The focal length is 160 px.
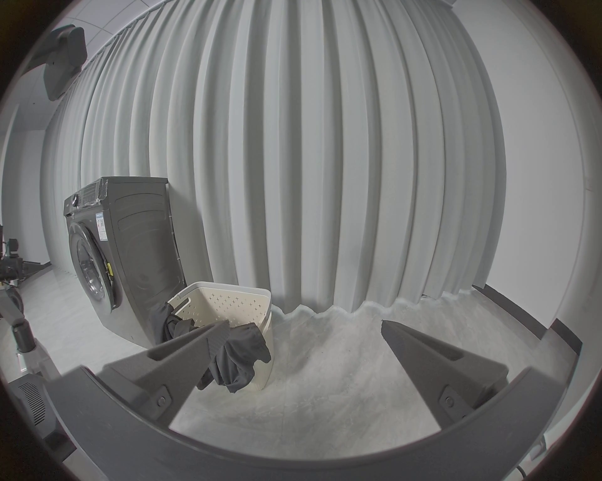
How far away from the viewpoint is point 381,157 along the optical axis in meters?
0.744

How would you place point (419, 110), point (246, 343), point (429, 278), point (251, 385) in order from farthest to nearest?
point (429, 278) > point (419, 110) > point (251, 385) > point (246, 343)

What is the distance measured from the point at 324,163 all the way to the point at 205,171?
582 millimetres

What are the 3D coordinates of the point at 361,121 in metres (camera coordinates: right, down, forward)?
(0.286, -0.564, 0.636)

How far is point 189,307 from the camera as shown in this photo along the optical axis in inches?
22.42

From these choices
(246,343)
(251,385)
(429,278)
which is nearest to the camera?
(246,343)

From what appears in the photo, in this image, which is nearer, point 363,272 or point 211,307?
point 211,307

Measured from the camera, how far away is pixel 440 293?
2.984ft

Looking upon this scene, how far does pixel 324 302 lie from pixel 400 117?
1093mm

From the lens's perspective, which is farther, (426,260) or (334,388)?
(426,260)

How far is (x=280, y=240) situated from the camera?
0.796 meters

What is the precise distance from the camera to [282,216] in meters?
0.758

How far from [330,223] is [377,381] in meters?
0.742

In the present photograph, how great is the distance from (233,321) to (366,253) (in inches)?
29.16

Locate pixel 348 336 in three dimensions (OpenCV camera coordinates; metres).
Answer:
(0.246, 0.505, 0.762)

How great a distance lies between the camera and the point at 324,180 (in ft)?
2.353

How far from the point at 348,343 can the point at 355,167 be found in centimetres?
87.2

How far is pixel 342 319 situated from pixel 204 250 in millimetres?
931

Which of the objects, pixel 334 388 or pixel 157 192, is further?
pixel 157 192

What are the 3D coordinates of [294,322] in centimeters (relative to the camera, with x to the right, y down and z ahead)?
(-4.1, 47.3, 88.0)

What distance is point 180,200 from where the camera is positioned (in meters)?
0.759

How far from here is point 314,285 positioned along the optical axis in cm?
89.0

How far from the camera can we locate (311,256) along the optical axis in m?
0.858
